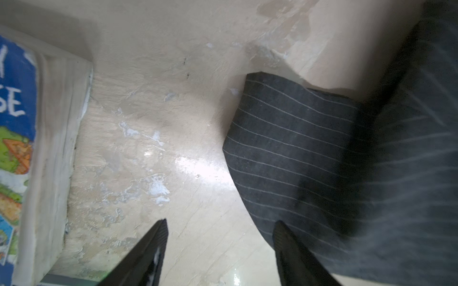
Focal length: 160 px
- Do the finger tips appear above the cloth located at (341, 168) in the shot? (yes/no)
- No.
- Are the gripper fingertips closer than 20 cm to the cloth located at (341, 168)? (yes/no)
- Yes.
